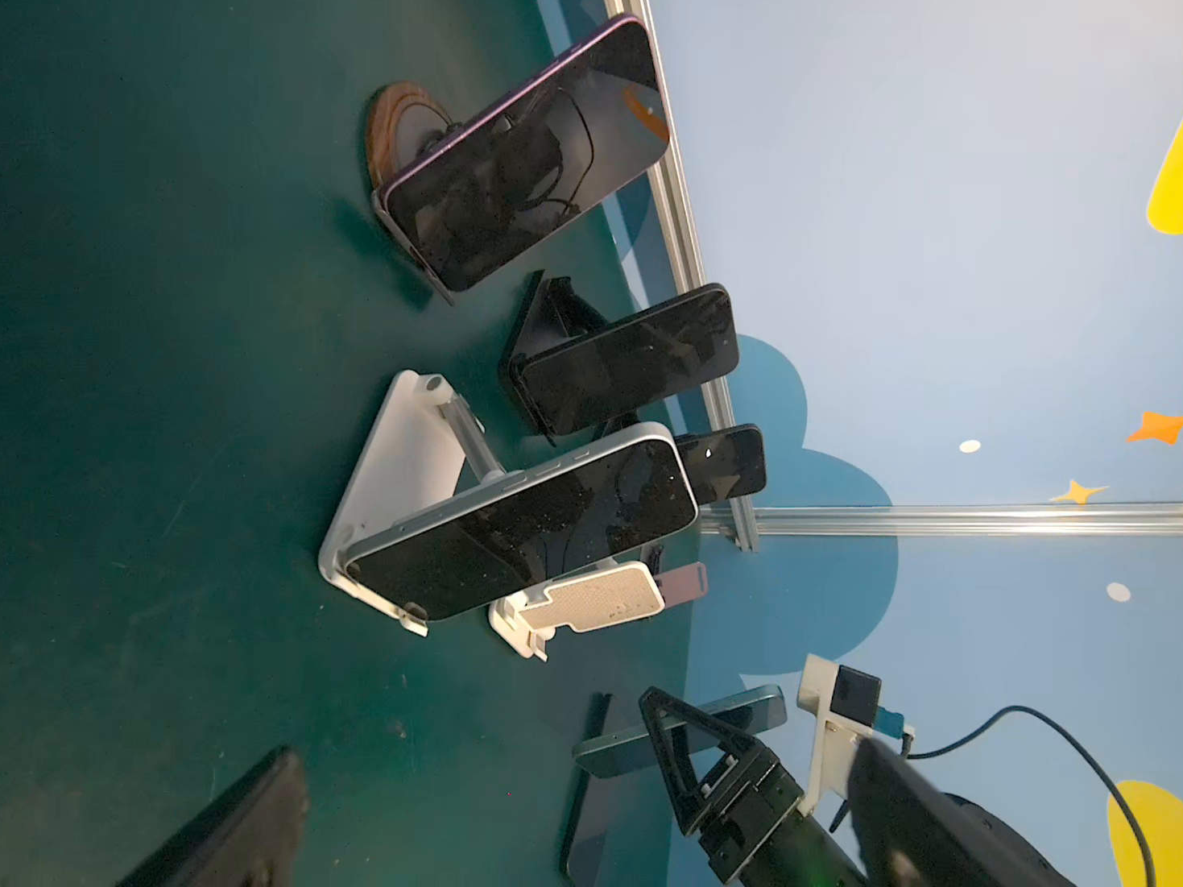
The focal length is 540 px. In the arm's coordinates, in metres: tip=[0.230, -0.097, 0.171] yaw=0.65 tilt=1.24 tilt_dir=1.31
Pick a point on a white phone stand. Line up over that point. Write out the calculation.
White phone stand: pixel (591, 599)
Where the gripper would land: (84, 656)
Gap right in the image ≈ 0.233 m
Gap up in the image ≈ -0.011 m (measured parallel to the ground, though from here the point appears above the landing spot)
Image right, in the arm's axes = (cos(yaw), sin(yaw)) = (cos(0.65), sin(0.65)) = (0.796, 0.605)
Image up, in the arm's axes = (-sin(yaw), cos(yaw)) = (-0.605, 0.796)
Move = gap right × image right + gap up × image up = 0.233 × (0.796, 0.605) + (-0.011) × (-0.605, 0.796) = (0.192, 0.132) m
Goal = tip + move = (0.230, -0.097) + (0.192, 0.132) = (0.422, 0.035) m
Distance to move = √(0.192² + 0.132²) = 0.233 m
Lined up before moving (within 0.02 m)? 0.233 ≥ 0.02, so no
